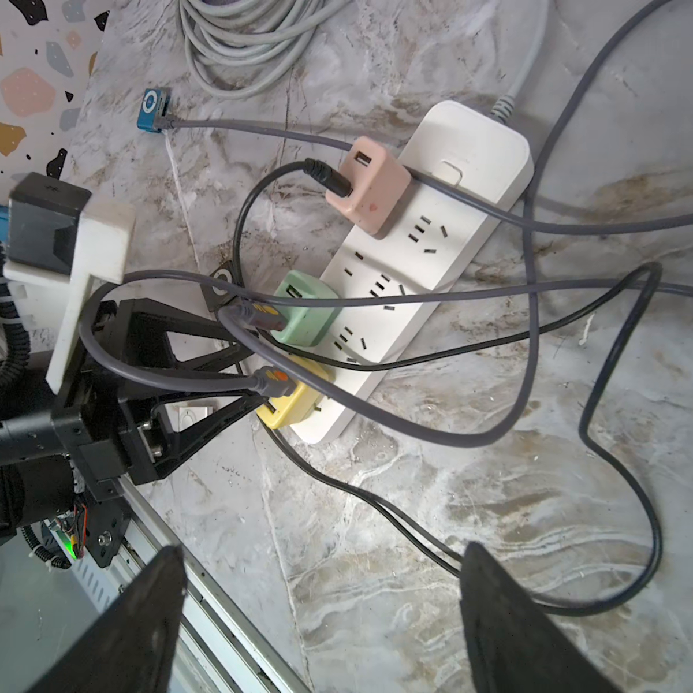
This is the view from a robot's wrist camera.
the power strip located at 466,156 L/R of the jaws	Right
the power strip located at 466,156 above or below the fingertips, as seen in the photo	Above
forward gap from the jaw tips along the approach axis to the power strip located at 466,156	196 millimeters
